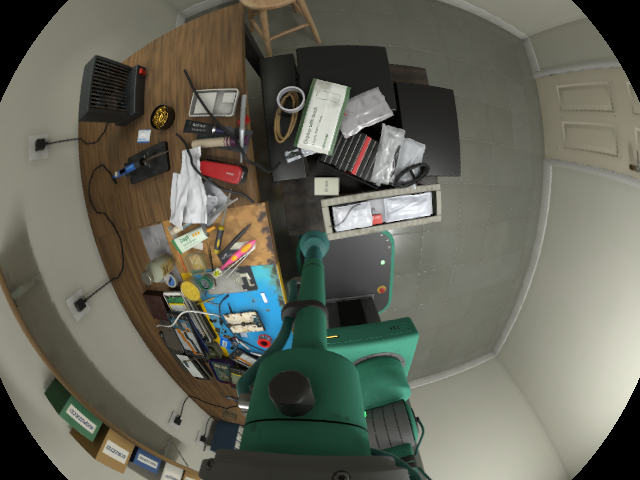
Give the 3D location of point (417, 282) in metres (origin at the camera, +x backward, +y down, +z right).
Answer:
(-1.384, 0.307, 0.704)

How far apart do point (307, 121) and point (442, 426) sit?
2.592 metres

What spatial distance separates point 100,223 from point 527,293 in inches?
124.20

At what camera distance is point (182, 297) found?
471mm

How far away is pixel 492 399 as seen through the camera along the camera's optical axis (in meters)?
1.256

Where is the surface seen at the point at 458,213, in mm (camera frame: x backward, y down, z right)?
(-1206, -180, 942)

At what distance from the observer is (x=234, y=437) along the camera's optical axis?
0.761m

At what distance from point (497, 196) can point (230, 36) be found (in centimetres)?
177.5

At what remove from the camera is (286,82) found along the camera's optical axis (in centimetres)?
43.5

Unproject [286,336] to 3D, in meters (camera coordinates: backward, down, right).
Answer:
(-0.102, 0.051, -0.018)

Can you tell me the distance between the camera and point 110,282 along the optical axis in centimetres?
50.3

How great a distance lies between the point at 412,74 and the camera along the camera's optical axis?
55.5 cm

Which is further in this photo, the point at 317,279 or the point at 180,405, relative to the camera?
the point at 180,405

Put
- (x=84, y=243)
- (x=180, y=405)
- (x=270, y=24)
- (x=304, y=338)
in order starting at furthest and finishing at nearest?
(x=270, y=24) → (x=180, y=405) → (x=84, y=243) → (x=304, y=338)

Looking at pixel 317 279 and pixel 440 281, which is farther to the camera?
pixel 440 281

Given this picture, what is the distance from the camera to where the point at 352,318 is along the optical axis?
93.8 centimetres

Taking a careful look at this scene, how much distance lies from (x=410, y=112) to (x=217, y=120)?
480 mm

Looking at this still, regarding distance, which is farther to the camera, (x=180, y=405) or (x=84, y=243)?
(x=180, y=405)

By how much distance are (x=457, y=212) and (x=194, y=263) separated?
1472 millimetres

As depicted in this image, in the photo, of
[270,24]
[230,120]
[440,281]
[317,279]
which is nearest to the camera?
[317,279]

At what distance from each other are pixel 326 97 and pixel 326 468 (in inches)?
22.37

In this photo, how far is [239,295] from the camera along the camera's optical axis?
19.80 inches

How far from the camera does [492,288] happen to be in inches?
57.10
